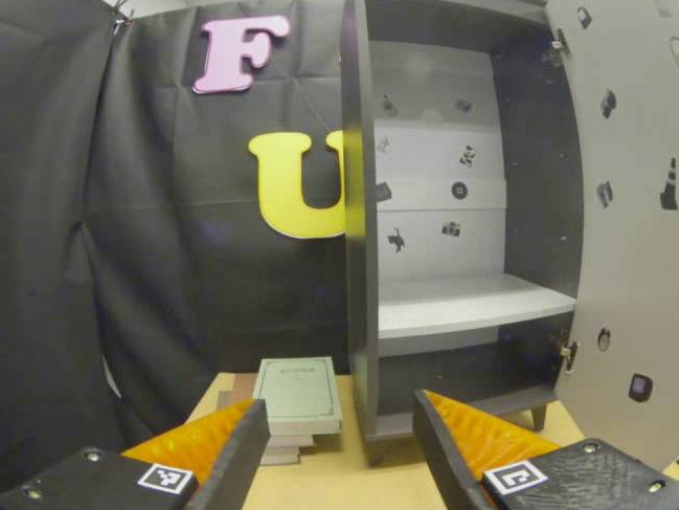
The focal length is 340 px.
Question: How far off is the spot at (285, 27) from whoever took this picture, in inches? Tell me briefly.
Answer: The spot at (285, 27) lies at roughly 32.8 in from the camera.

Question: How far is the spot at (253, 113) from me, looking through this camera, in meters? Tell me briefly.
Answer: The camera is separated from the spot at (253, 113) by 0.845 m.

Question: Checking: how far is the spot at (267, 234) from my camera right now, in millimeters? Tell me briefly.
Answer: The distance from the camera to the spot at (267, 234) is 864 mm.

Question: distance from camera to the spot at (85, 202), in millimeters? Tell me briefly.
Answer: Looking through the camera, the spot at (85, 202) is about 765 mm away.

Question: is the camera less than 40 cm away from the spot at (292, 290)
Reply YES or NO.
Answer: NO

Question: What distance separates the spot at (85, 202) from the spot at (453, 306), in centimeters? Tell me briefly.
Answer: The real-world distance between the spot at (85, 202) and the spot at (453, 306) is approximately 100.4 cm.

